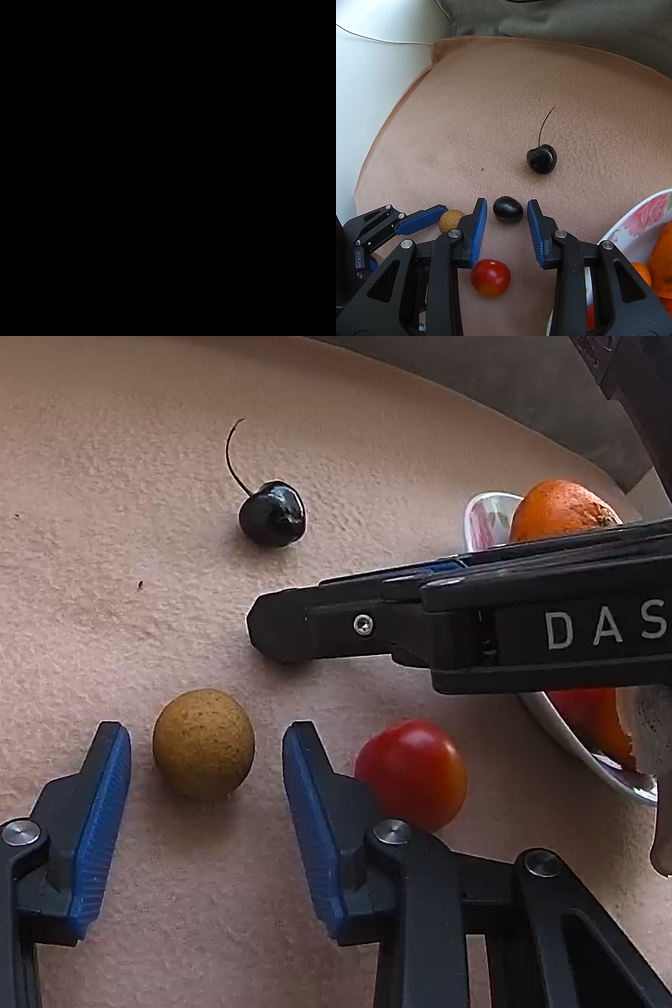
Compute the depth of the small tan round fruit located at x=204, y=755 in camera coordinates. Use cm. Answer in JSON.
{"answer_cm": 11.2}
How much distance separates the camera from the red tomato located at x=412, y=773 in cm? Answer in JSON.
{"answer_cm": 13.2}
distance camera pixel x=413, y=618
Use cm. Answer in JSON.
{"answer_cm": 10.8}
